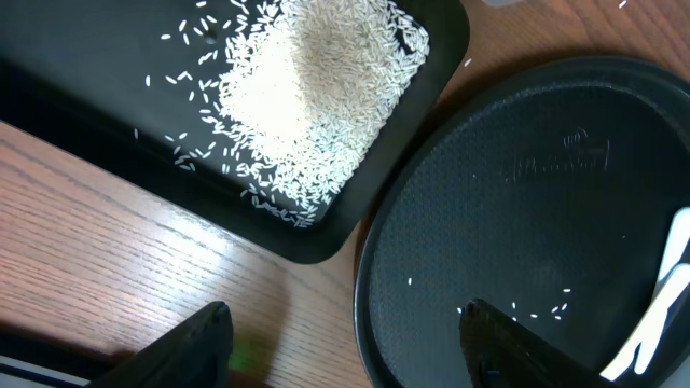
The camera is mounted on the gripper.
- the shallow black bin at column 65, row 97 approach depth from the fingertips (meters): 0.146
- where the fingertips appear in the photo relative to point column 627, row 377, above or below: above
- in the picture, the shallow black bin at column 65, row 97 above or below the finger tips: above
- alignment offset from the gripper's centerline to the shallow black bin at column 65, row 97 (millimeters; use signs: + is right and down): -172, -32
